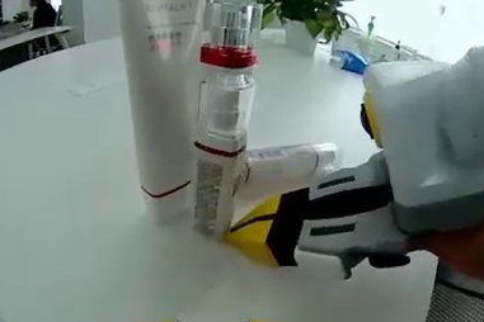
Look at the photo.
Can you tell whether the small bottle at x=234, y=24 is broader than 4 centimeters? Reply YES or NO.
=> NO
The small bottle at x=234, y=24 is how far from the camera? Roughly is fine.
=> 15 centimeters
